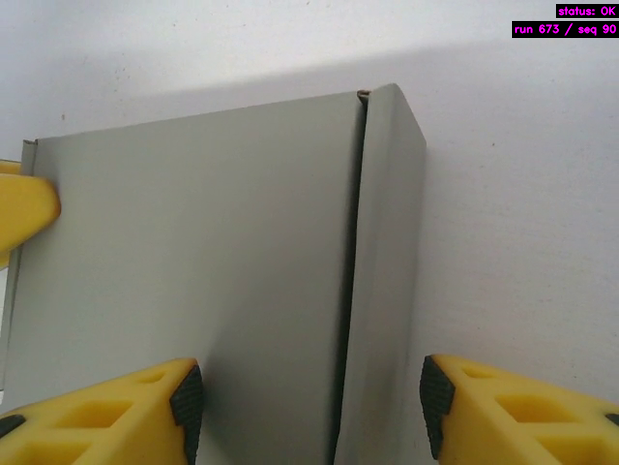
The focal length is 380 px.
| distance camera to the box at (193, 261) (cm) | 9.9 |
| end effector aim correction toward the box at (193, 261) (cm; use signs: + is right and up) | -3.2, 2.3 |
